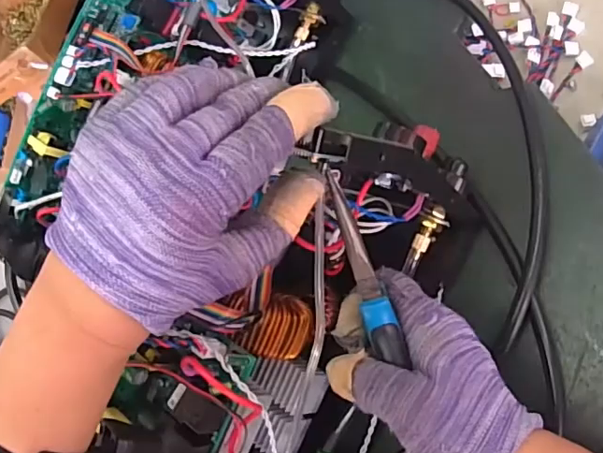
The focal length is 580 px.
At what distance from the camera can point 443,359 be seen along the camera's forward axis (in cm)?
26.7

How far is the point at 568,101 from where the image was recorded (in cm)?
47.8

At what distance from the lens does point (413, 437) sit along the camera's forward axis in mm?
254

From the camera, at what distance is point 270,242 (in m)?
0.254

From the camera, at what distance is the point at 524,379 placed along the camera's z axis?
0.361m

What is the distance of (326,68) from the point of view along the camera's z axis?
51.2 cm

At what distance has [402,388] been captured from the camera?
0.259 m

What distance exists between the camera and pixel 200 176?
8.08 inches
